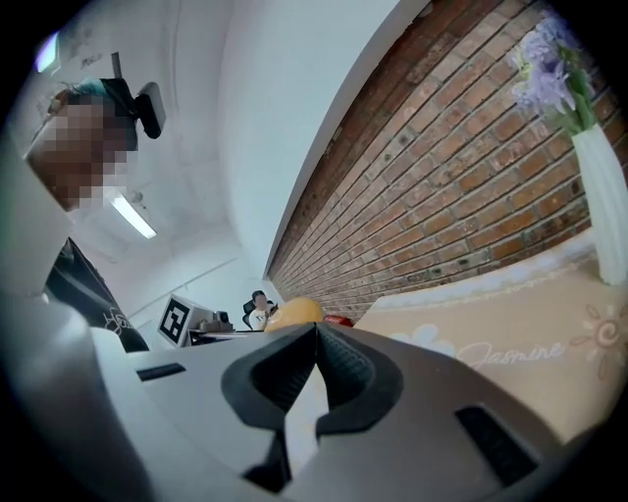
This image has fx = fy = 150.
How far does the food at x=293, y=312 lie from the point of view of this shot? Roughly is fine. Use a full sentence. The food at x=293, y=312 is at a depth of 18cm.
What depth would a depth sensor at the camera report for the spot at x=243, y=282? Roughly is fine. Use a full sentence. The depth of the spot at x=243, y=282 is 296cm.
what is distance between the spot at x=403, y=231 and the food at x=293, y=312
Roughly is fine. Use a full sentence. The straight-line distance between the spot at x=403, y=231 and the food at x=293, y=312 is 55cm.
So how far is the spot at x=238, y=166 from the spot at x=342, y=131? Roughly is fine. Use a full sentence. The distance of the spot at x=238, y=166 from the spot at x=342, y=131 is about 118cm.
Please identify which of the spot at x=403, y=231 and the spot at x=238, y=166 is nearest the camera. Use a full sentence. Comparing the spot at x=403, y=231 with the spot at x=238, y=166, the nearer to the camera is the spot at x=403, y=231.
Let me know the depth of the spot at x=280, y=150. Roughly is fine. Use a full sentence. The estimated depth of the spot at x=280, y=150 from the camera is 68cm.
How far away from the viewer does the spot at x=293, y=192 sit? Roughly is fine. Use a full sentence. The photo places the spot at x=293, y=192 at a depth of 79cm.
